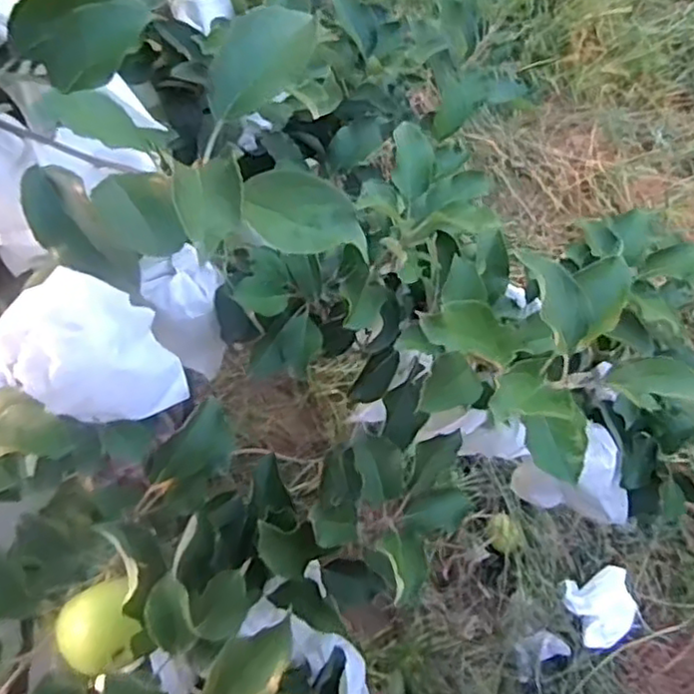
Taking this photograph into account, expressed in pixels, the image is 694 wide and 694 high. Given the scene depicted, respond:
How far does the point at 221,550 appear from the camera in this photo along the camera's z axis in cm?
55.2

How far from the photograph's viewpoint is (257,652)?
0.412m

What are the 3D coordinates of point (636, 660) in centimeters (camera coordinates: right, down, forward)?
(49.9, 53.6, 116.7)

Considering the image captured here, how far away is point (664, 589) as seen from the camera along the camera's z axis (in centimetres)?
120.5

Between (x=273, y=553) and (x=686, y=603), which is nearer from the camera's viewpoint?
(x=273, y=553)

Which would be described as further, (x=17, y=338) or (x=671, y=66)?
(x=671, y=66)

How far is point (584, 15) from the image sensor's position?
63.40 inches

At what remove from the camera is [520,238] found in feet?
4.983

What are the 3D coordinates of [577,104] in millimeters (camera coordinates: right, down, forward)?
(586, -616, 1641)

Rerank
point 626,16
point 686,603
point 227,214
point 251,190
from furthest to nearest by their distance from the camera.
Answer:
point 626,16 → point 686,603 → point 251,190 → point 227,214

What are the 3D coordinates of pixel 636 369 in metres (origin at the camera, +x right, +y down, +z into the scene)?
(0.182, 0.014, 0.414)

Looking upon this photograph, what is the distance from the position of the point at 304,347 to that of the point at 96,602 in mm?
232

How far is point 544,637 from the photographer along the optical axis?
1.164m

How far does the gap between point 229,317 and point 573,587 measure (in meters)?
0.911

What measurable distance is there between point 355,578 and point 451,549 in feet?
2.313

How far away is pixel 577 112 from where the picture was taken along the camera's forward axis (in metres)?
1.636

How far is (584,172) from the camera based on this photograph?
1520 mm

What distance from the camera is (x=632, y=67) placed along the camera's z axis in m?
1.631

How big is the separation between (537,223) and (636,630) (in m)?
0.877

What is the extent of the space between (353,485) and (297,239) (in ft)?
0.856

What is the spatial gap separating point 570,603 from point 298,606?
2.663 ft

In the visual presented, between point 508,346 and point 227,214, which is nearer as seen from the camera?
point 227,214

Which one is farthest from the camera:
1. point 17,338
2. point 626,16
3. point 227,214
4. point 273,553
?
point 626,16
